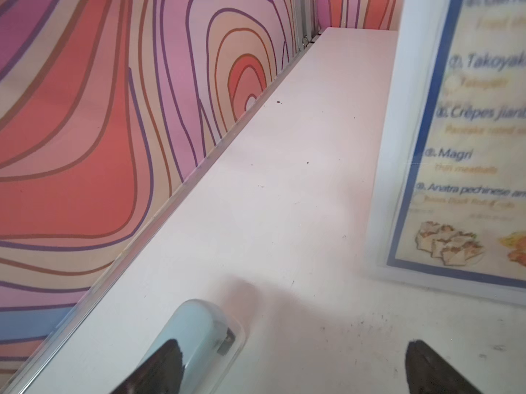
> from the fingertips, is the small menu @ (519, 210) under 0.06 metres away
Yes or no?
no
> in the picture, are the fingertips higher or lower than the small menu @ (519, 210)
lower
